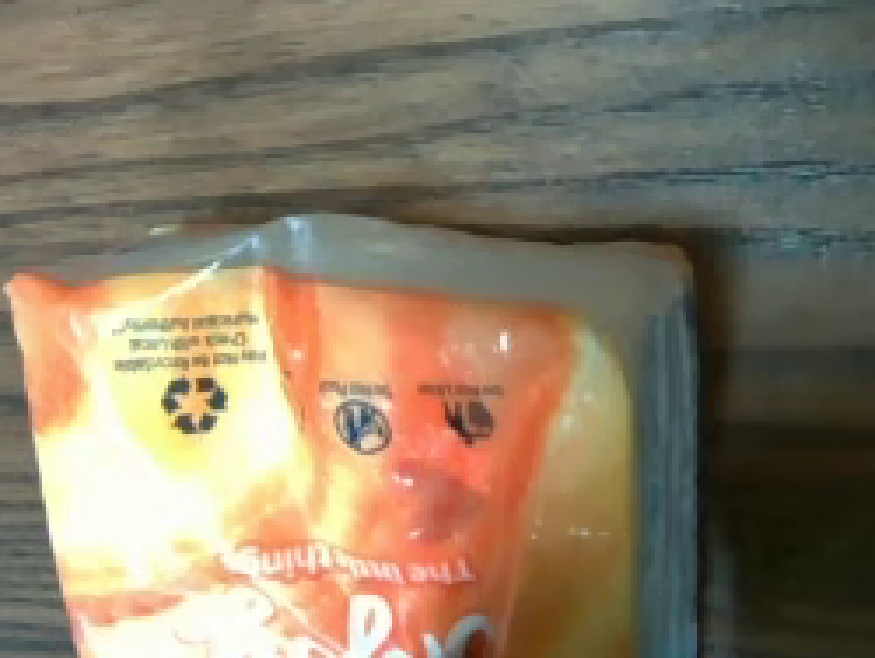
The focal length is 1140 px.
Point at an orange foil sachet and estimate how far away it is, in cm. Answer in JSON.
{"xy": [365, 411], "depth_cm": 9.3}
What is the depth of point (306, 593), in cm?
9.9
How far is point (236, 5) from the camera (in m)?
0.103
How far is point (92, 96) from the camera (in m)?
0.111
